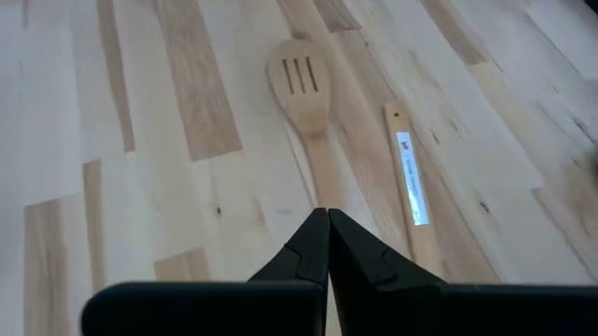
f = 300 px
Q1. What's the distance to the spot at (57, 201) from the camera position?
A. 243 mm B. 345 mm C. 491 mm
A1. A. 243 mm

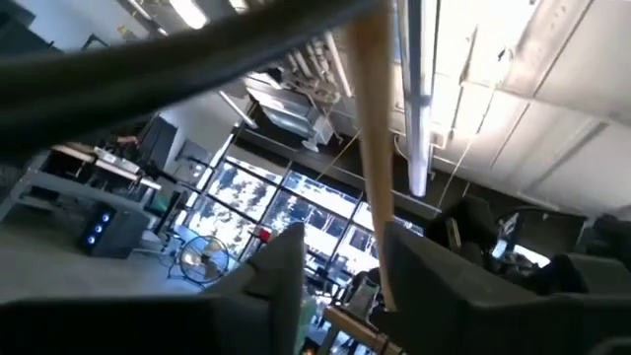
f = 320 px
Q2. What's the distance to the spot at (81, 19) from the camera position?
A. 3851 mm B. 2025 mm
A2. A. 3851 mm

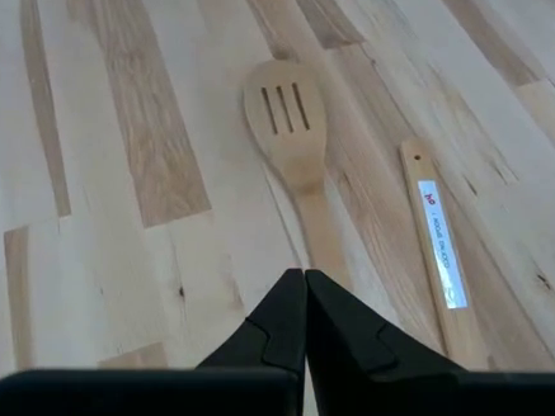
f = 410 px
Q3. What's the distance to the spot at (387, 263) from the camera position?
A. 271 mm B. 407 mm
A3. A. 271 mm

